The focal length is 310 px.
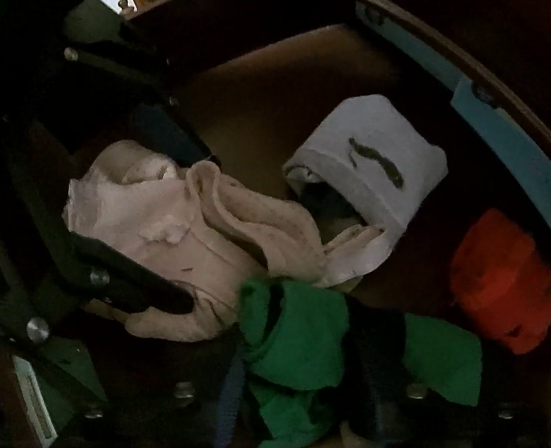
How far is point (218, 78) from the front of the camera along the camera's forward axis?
210 millimetres

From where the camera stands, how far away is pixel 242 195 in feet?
0.423

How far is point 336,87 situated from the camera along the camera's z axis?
193 millimetres

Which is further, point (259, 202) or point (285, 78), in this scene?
point (285, 78)

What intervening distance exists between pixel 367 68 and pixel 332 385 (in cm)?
20.5

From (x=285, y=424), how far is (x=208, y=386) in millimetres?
40

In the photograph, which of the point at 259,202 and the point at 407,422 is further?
the point at 259,202

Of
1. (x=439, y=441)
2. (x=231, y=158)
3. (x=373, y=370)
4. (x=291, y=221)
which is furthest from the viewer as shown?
(x=231, y=158)

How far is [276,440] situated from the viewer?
92 mm

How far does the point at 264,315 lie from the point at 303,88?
155 millimetres

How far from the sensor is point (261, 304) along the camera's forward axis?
10.5cm

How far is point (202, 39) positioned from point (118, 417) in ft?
0.745

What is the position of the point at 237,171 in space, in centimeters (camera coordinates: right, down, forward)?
(-2.2, -3.0, 17.4)

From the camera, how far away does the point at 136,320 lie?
11.6cm

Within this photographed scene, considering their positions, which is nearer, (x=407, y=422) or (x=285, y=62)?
(x=407, y=422)

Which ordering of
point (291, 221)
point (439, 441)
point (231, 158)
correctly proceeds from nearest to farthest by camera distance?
1. point (439, 441)
2. point (291, 221)
3. point (231, 158)

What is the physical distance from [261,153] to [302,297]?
100 millimetres

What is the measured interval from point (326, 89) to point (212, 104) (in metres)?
0.077

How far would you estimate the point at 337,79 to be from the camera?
0.196 m

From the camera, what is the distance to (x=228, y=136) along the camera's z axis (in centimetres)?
18.5

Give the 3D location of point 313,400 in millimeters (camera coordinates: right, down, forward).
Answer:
(13, 64, 99)

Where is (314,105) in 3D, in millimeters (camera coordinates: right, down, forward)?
(24, -77, 189)

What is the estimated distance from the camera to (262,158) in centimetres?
17.6
